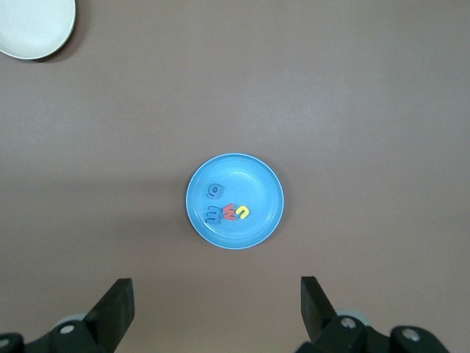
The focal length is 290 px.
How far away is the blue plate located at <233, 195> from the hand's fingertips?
Estimated at 42.5 cm.

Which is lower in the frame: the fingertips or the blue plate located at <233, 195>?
In the frame, the fingertips appear lower than the blue plate located at <233, 195>.

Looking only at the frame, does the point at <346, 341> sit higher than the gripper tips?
No.

